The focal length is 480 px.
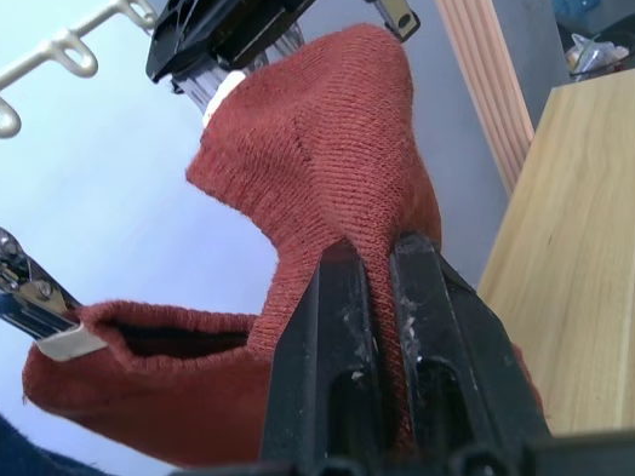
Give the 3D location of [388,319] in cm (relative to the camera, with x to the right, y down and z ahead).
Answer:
(1.2, 1.3, 7.9)

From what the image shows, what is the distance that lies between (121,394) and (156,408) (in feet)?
0.048

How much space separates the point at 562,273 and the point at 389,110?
28.6 cm

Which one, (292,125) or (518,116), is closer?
(292,125)

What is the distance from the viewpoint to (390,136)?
10.0 cm

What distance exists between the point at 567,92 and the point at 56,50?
1.652ft

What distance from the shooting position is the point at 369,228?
93mm

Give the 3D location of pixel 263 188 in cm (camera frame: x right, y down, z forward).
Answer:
(-1.3, -1.2, 11.7)

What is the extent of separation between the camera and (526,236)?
0.381 m

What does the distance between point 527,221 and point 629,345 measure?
147mm

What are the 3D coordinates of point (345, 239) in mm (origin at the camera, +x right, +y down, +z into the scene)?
(6, 0, 97)

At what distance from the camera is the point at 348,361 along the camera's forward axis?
65 mm

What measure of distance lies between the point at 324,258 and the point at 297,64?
5.8 cm

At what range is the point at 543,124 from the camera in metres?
0.488

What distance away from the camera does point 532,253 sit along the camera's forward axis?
0.364 meters

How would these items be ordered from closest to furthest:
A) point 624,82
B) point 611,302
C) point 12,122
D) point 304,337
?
point 304,337
point 12,122
point 611,302
point 624,82

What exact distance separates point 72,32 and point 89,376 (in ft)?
0.405

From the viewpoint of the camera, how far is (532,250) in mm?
366

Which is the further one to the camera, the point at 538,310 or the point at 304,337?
the point at 538,310

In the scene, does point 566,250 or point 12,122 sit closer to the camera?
point 12,122

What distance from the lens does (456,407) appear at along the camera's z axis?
0.197 ft

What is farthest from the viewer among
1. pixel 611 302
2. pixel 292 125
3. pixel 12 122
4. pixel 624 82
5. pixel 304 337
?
pixel 624 82

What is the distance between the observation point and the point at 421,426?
0.061 metres
